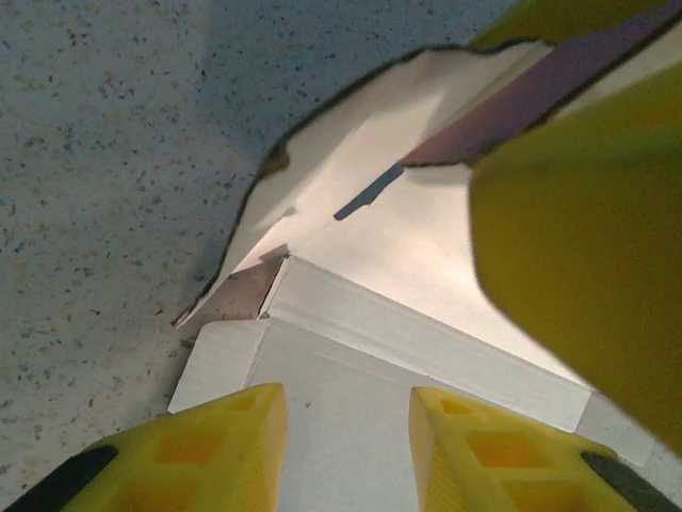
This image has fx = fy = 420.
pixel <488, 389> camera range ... 21.7 cm
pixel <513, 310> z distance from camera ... 3.8 cm
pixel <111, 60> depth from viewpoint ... 16.5 cm
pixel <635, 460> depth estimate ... 25.5 cm
